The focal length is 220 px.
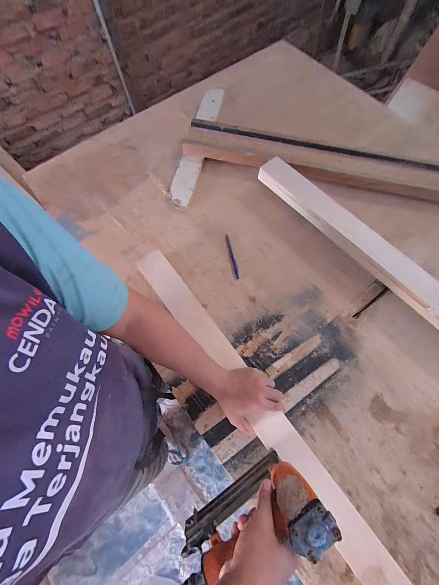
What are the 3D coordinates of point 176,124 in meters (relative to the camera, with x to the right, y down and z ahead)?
(-0.158, -0.617, 0.838)

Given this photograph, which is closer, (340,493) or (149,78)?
(340,493)

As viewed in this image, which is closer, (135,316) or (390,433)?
(135,316)

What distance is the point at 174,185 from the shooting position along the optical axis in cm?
74.9

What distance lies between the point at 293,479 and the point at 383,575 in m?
0.293

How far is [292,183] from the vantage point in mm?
682

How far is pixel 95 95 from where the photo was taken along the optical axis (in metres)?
1.429

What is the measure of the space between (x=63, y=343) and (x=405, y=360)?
724 millimetres

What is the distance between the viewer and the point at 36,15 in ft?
3.564

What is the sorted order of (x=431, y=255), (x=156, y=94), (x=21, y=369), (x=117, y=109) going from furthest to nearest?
(x=156, y=94) > (x=117, y=109) > (x=431, y=255) > (x=21, y=369)

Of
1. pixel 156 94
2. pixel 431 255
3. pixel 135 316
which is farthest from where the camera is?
pixel 156 94

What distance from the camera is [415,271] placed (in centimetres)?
54.2

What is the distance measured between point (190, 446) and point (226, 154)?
4.650 ft

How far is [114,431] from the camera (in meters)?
0.293

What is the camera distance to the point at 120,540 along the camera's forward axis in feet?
3.476

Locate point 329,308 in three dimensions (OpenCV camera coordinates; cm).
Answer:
(30.4, 4.6, 60.2)

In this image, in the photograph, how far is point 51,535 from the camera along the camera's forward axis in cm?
19.7

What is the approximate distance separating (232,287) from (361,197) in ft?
1.679

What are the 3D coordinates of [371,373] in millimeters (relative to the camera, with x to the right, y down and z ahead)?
(381, 203, 541)

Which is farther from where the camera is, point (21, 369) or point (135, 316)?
point (135, 316)

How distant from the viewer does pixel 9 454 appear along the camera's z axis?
0.553ft

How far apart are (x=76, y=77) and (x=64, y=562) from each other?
8.361 ft

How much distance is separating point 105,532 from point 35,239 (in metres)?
1.591
